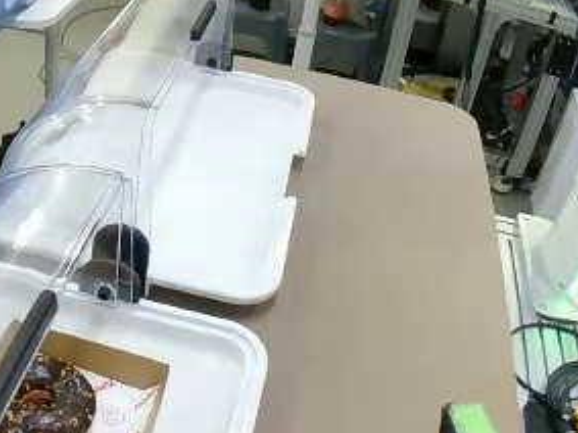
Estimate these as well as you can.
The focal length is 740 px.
In this image, which is closer: the spot at pixel [311, 133] or the spot at pixel [268, 233]? -> spot at pixel [268, 233]
Range to the spot at pixel [572, 150]? Give it in inches. Just the number. -> 97.3
If I'm looking through this camera, how far away is the spot at pixel [237, 286]? Give it in inches. Just the number. -> 27.9
Length of the straight line joining the spot at pixel [268, 233] and the spot at pixel [311, 133]? Give it in inches. Just the number. -> 9.6
How far is the spot at pixel [368, 45] from me, looking through this camera? Give it in inches. Just the number. -> 115.3
